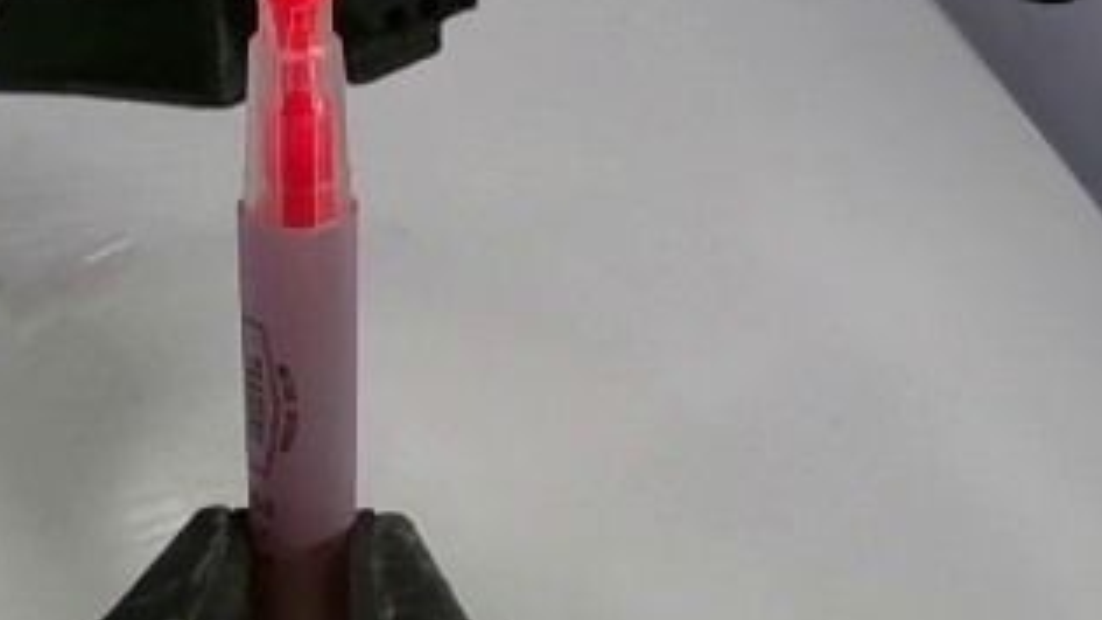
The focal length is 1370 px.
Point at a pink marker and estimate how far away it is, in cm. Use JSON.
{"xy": [295, 218], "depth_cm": 12.1}
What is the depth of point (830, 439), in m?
0.485
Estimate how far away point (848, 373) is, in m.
0.511
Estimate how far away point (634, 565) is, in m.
0.408
